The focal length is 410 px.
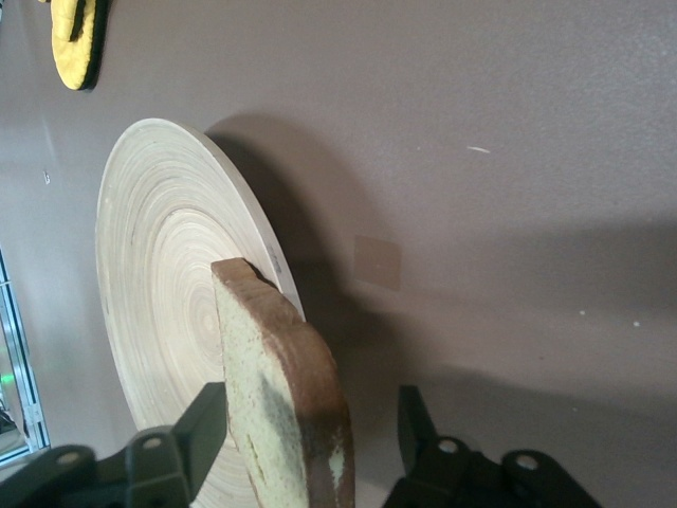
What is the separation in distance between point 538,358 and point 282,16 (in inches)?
8.26

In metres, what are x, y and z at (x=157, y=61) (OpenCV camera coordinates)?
(-0.150, -0.157, 0.330)

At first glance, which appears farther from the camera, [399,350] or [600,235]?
[399,350]

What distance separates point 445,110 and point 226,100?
0.164 m

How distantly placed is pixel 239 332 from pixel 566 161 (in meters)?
0.152

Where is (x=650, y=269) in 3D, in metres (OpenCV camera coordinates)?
(0.096, 0.004, 0.126)

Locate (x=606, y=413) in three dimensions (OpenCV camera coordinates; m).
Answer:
(0.092, 0.055, 0.141)

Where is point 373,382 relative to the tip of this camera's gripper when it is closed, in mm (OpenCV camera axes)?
(28, 8, 53)

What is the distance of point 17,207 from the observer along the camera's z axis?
0.905 meters

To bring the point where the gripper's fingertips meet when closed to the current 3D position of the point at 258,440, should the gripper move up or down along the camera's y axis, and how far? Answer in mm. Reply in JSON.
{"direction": "down", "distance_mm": 26}

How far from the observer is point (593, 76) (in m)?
0.128

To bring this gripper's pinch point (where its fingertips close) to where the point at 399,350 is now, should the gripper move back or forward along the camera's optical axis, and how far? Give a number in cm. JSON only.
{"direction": "forward", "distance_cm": 3.7}

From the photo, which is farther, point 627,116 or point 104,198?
point 104,198

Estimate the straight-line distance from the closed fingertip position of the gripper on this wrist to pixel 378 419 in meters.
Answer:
0.069

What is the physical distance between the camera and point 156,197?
0.315 meters

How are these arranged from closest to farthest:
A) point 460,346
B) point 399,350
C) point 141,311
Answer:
point 460,346, point 399,350, point 141,311

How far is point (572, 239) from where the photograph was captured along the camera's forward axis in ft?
0.458

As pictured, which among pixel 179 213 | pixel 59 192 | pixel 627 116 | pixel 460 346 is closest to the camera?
pixel 627 116

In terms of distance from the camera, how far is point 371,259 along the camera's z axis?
0.671ft

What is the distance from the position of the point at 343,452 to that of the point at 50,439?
139.4 cm

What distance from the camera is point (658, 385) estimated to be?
0.424 ft

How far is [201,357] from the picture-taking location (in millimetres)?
331

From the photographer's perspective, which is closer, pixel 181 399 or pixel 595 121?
pixel 595 121

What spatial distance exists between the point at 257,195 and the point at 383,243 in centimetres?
10.4

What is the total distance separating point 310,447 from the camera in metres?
0.137

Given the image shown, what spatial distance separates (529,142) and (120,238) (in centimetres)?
34.4

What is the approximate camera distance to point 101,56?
1.355ft
